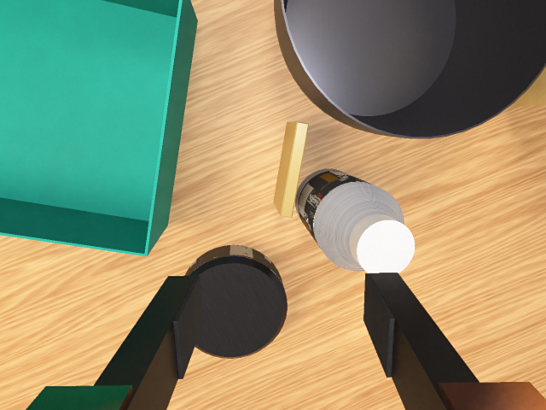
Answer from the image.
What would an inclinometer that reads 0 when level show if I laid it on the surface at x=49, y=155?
around 0 deg
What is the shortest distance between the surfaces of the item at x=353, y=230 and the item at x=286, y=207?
around 0.009 m
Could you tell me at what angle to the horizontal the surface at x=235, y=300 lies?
around 0 deg
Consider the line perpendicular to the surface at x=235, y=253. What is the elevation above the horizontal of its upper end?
around 2 deg
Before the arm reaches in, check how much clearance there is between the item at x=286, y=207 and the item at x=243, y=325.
around 0.041 m
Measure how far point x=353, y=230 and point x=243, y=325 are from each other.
around 0.135 m
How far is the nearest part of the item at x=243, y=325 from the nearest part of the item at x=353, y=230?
around 0.041 m
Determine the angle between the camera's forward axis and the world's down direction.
around 13 deg
